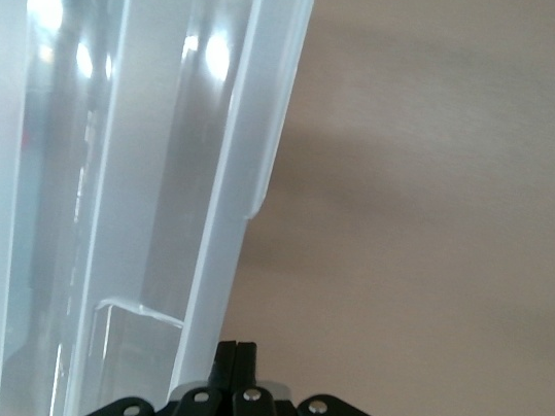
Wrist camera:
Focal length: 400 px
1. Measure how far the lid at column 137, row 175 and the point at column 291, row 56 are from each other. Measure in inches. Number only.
4.4
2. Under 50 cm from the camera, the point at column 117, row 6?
yep
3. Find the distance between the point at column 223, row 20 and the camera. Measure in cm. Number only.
21.9
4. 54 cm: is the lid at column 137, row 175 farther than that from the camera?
nope
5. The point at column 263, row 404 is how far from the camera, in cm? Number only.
11.1
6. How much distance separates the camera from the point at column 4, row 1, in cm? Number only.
19.5
